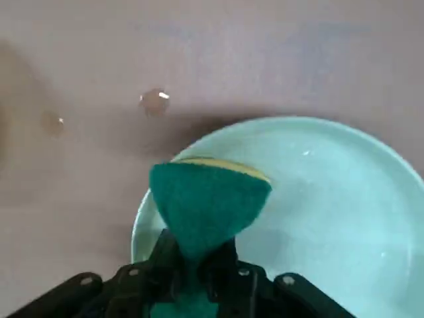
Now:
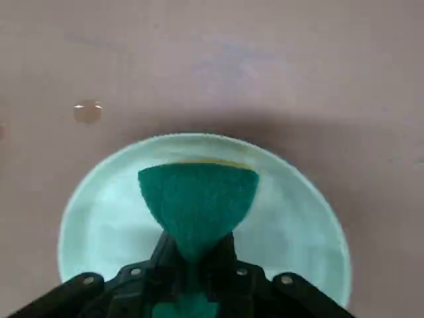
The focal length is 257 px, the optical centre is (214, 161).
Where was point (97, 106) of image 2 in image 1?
[162, 95]
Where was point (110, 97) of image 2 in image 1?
[178, 85]
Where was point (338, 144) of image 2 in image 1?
out of view
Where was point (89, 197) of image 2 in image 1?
hidden
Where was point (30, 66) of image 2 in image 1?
[91, 56]
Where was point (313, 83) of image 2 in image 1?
[401, 59]
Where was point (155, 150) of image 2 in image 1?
[232, 139]
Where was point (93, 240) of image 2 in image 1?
hidden
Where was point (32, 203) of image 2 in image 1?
[91, 201]
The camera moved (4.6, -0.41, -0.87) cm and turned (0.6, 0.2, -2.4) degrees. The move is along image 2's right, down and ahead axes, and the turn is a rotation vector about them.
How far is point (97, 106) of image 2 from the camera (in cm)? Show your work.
In image 1: (162, 95)
Lens distortion: small
Corrected for the turn = (162, 95) rotated by (-0.6, -0.2, 2.4) degrees = (164, 96)
Shift in x = 164 − 97 = 67 px
Pixels from centre = 164 − 214 = -50 px
Depth = (focal length × move right − pixels from centre × move ahead) ÷ shift = (257 × 4.6 − (-50) × (-0.87)) ÷ 67 = (1182.2 − 43.5) ÷ 67 = 1138.7 ÷ 67 = 17.0 cm
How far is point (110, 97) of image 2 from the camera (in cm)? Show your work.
In image 1: (178, 85)
Lens distortion: small
Corrected for the turn = (178, 85) rotated by (-0.6, -0.2, 2.4) degrees = (180, 86)
Shift in x = 180 − 110 = 70 px
Pixels from centre = 180 − 214 = -34 px
Depth = (focal length × move right − pixels from centre × move ahead) ÷ shift = (257 × 4.6 − (-34) × (-0.87)) ÷ 70 = (1182.2 − 29.58) ÷ 70 = 1152.62 ÷ 70 = 16.5 cm
